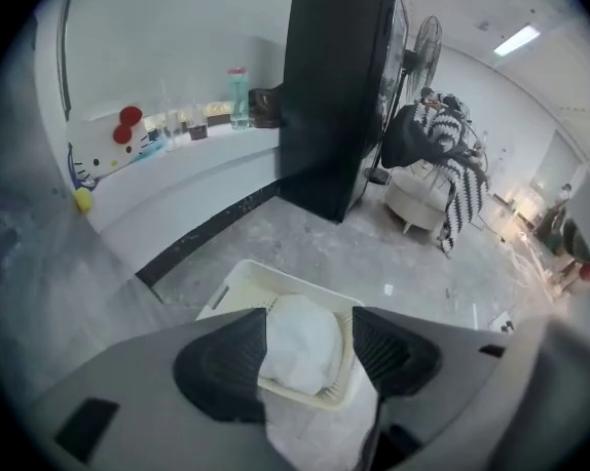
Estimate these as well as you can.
Seen from the camera, the spot at (191, 272) lies at a depth of 54.3cm.
Relative to the camera, the black cabinet at (338, 91) sits at a depth of 40.8cm.
Of the spot at (265, 136) and the spot at (397, 221), the shallower in depth is the spot at (265, 136).
Out of the spot at (167, 253) and the spot at (439, 250), the one further from the camera is the spot at (439, 250).
